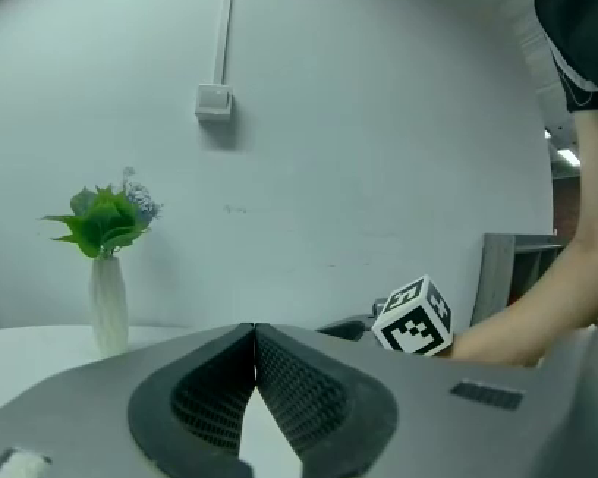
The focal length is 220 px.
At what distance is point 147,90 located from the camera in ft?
1.368

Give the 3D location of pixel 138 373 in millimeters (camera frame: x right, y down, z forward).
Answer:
(-51, 47, 56)

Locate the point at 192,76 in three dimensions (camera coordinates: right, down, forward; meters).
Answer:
(-0.264, -0.433, 0.449)

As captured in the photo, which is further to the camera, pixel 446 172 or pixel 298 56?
pixel 446 172

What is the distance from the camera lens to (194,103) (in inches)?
18.13

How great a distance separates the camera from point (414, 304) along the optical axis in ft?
0.764

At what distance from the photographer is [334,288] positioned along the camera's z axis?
620mm

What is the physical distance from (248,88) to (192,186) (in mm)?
305

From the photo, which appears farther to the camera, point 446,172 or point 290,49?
point 446,172

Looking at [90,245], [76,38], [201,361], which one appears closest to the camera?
[201,361]

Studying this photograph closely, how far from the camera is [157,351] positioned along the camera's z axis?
7.3cm

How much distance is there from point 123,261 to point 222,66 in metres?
0.586

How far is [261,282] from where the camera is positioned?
0.561m

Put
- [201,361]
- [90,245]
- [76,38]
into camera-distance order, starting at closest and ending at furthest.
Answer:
[201,361], [90,245], [76,38]

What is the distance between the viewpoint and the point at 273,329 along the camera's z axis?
10.4cm

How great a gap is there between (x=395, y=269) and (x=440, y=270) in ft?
0.670

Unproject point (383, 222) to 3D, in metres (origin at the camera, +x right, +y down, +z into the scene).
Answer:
(0.244, -0.046, 0.643)

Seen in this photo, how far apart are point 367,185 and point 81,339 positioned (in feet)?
2.721

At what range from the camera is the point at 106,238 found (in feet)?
0.890

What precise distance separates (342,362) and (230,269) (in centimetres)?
49.5

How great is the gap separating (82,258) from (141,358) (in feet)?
2.022

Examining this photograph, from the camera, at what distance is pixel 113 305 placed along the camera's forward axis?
31.3 cm

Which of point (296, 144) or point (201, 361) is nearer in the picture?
point (201, 361)
